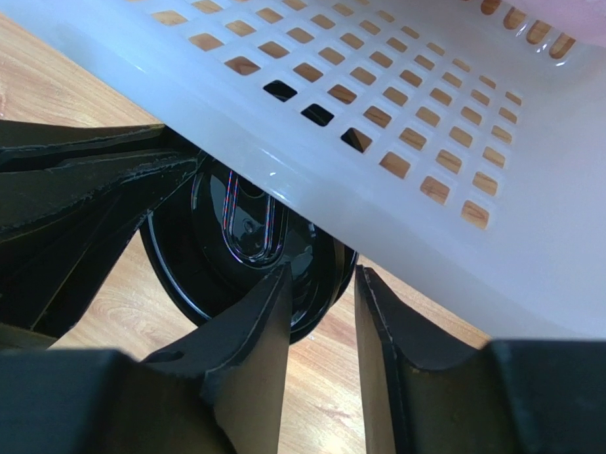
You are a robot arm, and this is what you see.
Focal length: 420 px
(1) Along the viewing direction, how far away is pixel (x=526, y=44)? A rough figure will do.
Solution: approximately 6 in
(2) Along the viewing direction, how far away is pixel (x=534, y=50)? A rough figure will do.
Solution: approximately 6 in
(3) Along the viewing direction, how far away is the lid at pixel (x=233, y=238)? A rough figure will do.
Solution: approximately 7 in
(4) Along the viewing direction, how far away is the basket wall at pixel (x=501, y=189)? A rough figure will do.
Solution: approximately 4 in
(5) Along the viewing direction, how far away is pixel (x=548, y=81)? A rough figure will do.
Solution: approximately 6 in
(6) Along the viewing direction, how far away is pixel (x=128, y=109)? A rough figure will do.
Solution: approximately 9 in
